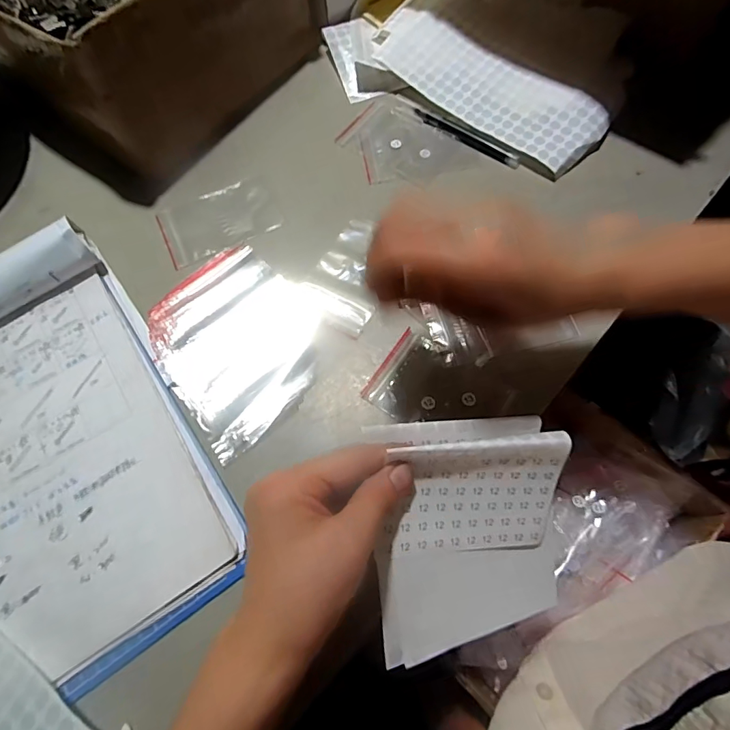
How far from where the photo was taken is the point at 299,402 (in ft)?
1.102

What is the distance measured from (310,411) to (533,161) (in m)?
0.299

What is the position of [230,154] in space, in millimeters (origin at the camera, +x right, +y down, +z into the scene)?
(-131, -206, 436)

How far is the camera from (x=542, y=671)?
0.333 metres

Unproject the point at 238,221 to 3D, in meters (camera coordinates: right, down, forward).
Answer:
(-0.116, -0.131, 0.408)

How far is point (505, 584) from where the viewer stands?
311 mm

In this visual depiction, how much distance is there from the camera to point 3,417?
33.4cm

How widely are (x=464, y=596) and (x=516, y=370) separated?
0.532 ft

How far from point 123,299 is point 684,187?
1.605ft

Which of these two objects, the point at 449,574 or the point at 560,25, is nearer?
the point at 449,574

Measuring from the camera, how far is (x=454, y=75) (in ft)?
1.433

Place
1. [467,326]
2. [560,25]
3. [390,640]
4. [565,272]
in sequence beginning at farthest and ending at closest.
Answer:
[560,25] → [467,326] → [390,640] → [565,272]

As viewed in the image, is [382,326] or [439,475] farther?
[382,326]

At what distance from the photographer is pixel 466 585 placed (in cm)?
29.8

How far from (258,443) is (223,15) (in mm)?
375

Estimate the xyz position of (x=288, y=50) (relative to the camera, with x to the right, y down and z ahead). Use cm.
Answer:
(-8.0, -33.2, 47.2)

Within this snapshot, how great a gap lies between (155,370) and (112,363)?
0.034 meters

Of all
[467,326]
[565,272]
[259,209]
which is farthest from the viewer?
[259,209]

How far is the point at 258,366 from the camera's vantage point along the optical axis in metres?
0.346

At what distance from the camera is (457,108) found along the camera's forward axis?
1.403ft

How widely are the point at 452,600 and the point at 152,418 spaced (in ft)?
0.808

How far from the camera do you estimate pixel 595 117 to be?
40.6 cm
